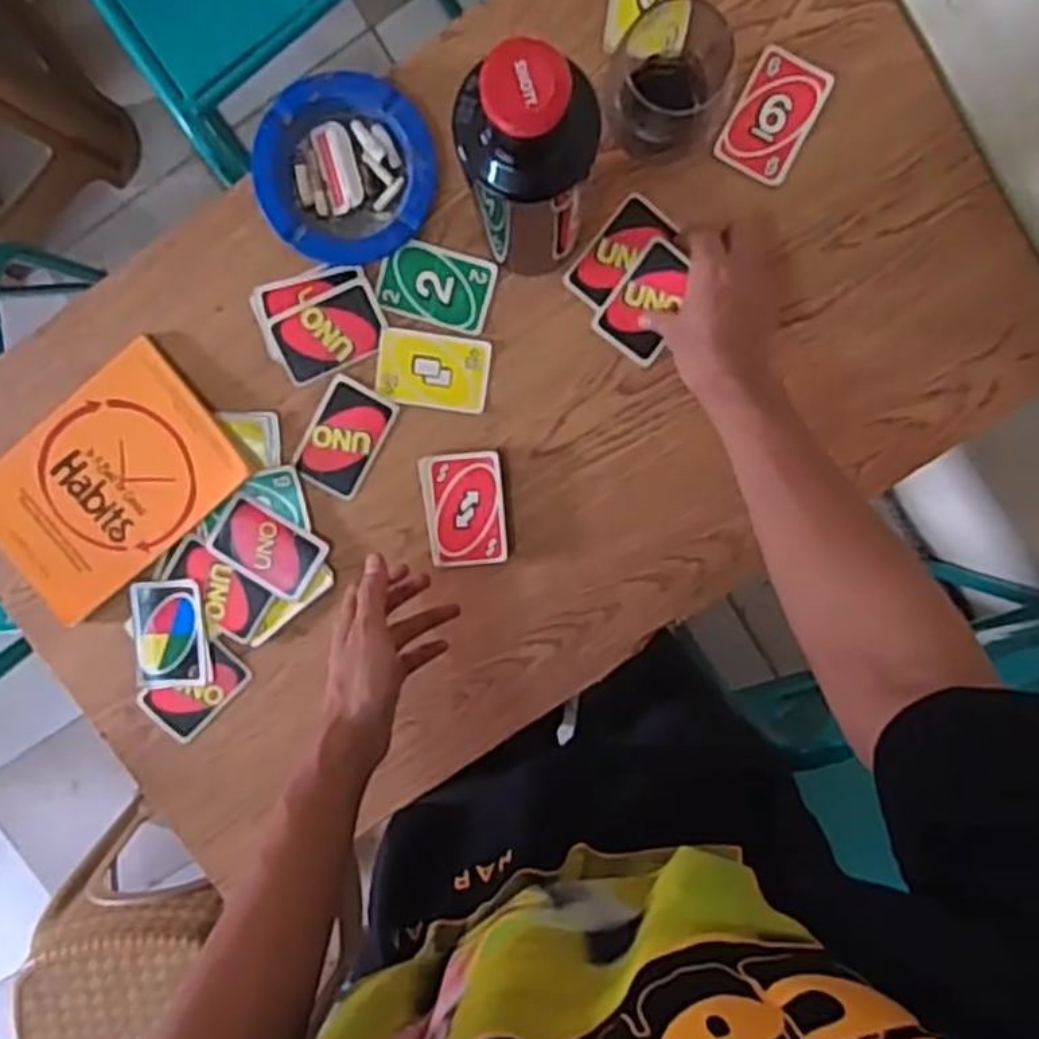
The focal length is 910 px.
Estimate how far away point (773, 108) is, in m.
0.656
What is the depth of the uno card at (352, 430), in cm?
70.0
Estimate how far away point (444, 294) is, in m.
0.681
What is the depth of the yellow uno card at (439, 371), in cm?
69.1
